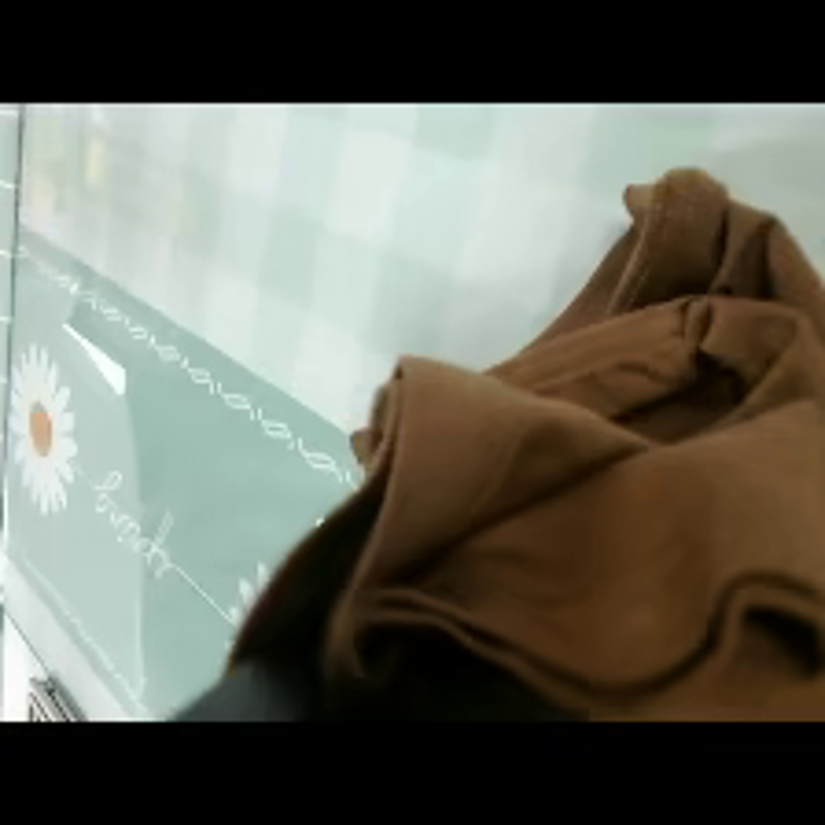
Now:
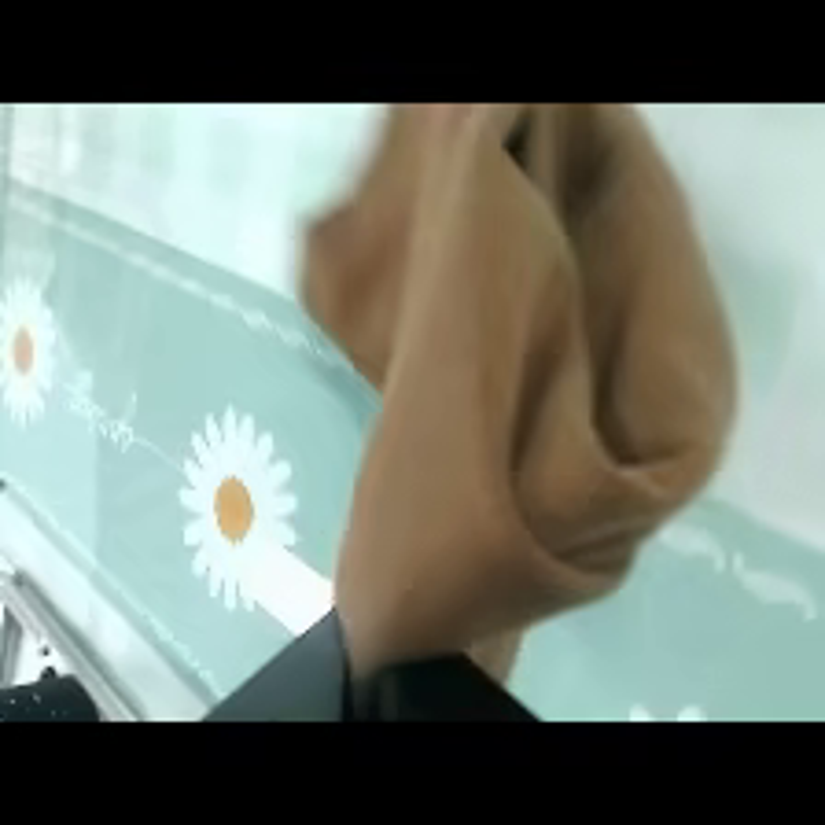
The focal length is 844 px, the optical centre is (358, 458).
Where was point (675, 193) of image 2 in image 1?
out of view
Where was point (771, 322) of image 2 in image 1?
out of view
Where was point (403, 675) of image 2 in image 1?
on the gripper
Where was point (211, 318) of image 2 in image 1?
[255, 446]
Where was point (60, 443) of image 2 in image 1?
[86, 547]
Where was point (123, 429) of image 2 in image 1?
[154, 550]
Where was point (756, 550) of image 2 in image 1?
out of view
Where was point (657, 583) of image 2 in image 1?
out of view
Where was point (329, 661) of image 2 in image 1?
on the gripper
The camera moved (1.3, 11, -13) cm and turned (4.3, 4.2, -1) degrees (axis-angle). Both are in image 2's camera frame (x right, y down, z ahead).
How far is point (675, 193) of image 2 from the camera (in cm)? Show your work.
Same point in image 1: out of view, so can't triangulate
Depth by eye ≈ 30.6 cm
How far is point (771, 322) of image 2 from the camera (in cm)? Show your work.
Same point in image 1: out of view, so can't triangulate
Depth by eye ≈ 29.3 cm
